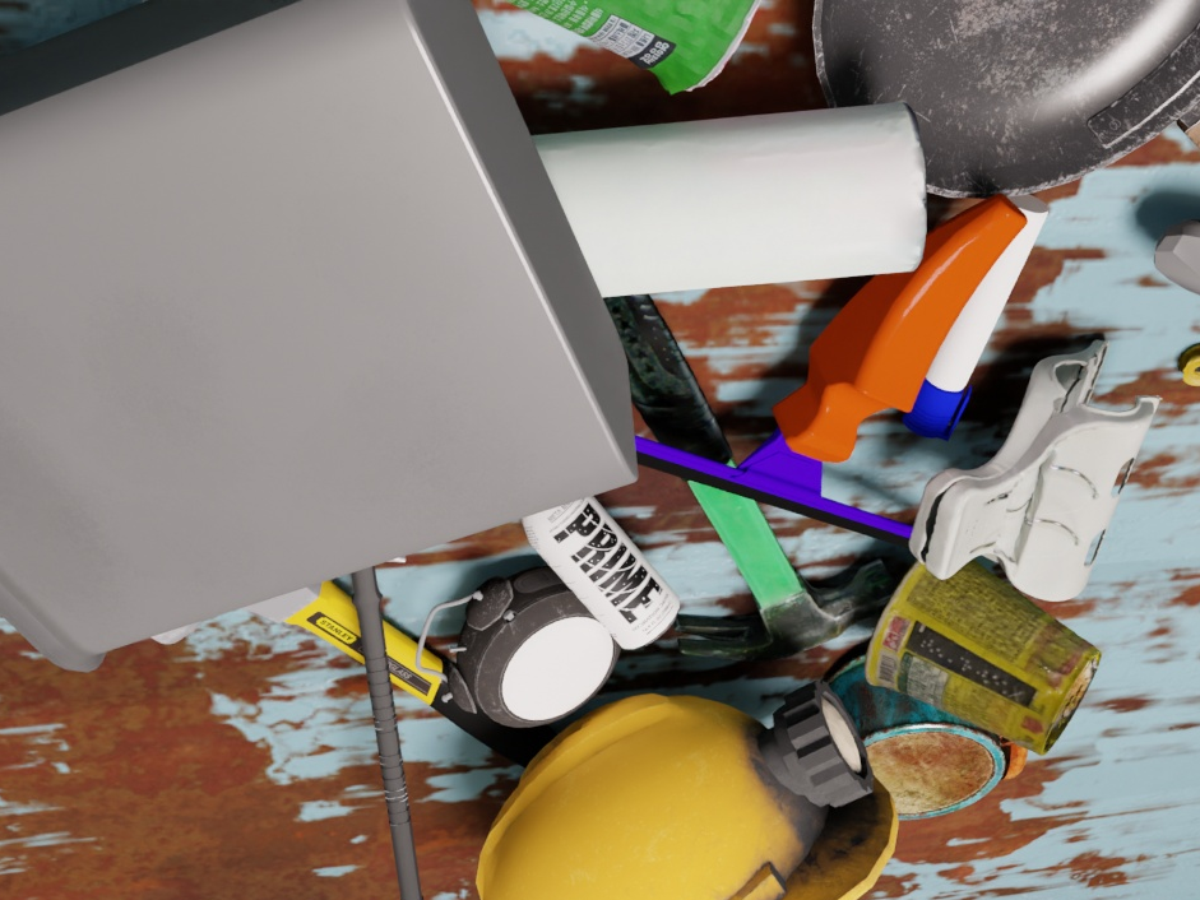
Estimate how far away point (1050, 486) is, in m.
0.553
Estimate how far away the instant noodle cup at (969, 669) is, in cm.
67.2
